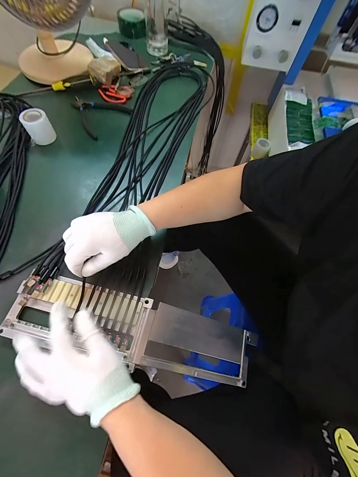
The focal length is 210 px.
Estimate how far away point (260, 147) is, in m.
0.705
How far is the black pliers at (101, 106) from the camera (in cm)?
50.8
